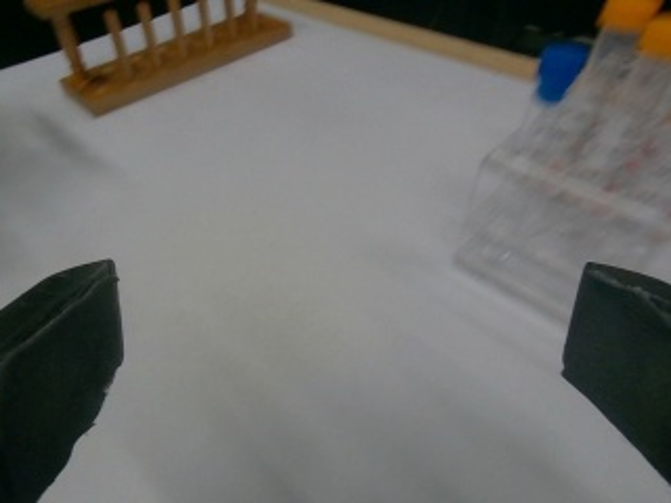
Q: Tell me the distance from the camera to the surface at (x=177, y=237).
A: 0.281 meters
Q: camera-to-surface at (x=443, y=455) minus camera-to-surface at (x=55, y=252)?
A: -0.076 meters
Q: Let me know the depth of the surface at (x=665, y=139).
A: 0.233 meters
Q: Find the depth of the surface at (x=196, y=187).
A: 0.316 meters
